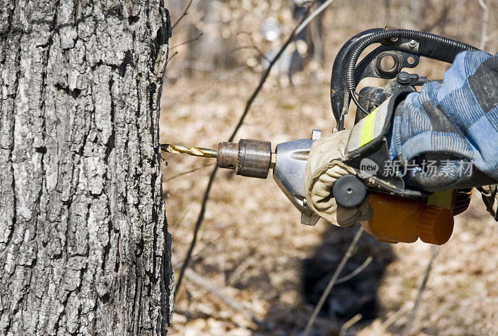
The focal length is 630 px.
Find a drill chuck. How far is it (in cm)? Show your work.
Pixel: (246, 157)
Opposite edges: (217, 154), (271, 160)
Apparent span = sqrt((271 - 217)**2 + (160 - 154)**2) = 54 px
Actual span ~ 6.5 cm
Depth = focal length * actual span / apparent span = 630 * 6.5 / 54 = 75.8 cm
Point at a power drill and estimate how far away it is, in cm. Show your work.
Pixel: (365, 183)
Opposite edges: (297, 208), (457, 41)
Apparent span = sqrt((457 - 297)**2 + (208 - 41)**2) = 231 px
Actual span ~ 27.8 cm
Depth = focal length * actual span / apparent span = 630 * 27.8 / 231 = 75.8 cm
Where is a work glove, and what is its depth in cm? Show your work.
Pixel: (327, 177)
Opposite edges: (323, 137), (339, 225)
Apparent span = sqrt((339 - 323)**2 + (225 - 137)**2) = 89 px
Actual span ~ 10.2 cm
Depth = focal length * actual span / apparent span = 630 * 10.2 / 89 = 72.2 cm
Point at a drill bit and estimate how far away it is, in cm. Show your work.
Pixel: (188, 150)
Opposite edges: (160, 146), (216, 154)
Apparent span = sqrt((216 - 160)**2 + (154 - 146)**2) = 57 px
Actual span ~ 7.0 cm
Depth = focal length * actual span / apparent span = 630 * 7.0 / 57 = 77.4 cm
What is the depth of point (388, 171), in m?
0.684
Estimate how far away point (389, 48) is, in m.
0.811
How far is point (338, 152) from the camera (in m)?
0.701
